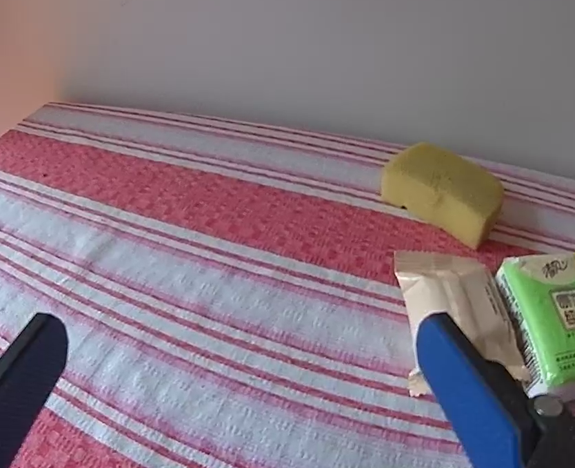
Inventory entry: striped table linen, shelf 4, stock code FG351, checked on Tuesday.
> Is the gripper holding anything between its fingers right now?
No, the fingers are wide apart with nothing gripped between them.
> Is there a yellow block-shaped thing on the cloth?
Yes, a yellow block-shaped item sits towards the back right of the cloth.
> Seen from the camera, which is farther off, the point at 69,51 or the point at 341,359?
the point at 69,51
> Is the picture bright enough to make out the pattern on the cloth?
Yes, the light is good enough to see the cloth's pattern clearly.
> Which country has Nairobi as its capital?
Nairobi is the capital of Kenya.
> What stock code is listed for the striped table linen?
FG351
